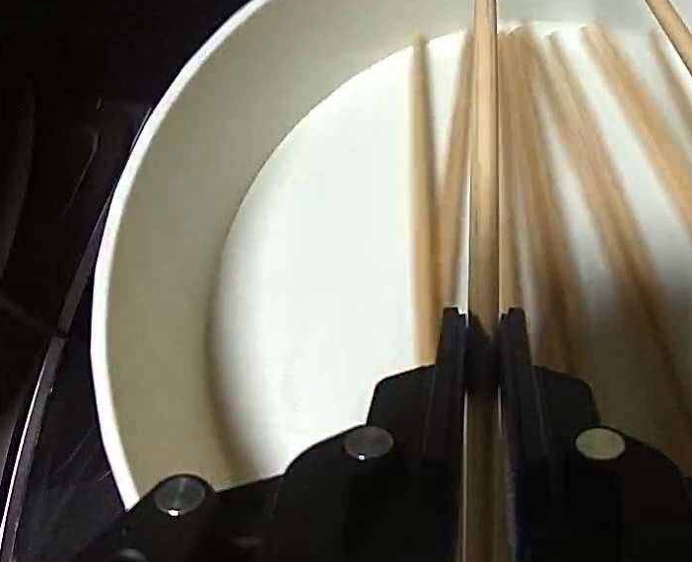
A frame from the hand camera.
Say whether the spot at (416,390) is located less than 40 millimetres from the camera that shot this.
No.
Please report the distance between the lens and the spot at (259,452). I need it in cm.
18.6
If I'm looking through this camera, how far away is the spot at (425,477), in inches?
3.1
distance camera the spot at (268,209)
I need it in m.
0.217
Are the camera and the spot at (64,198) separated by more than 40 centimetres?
No.
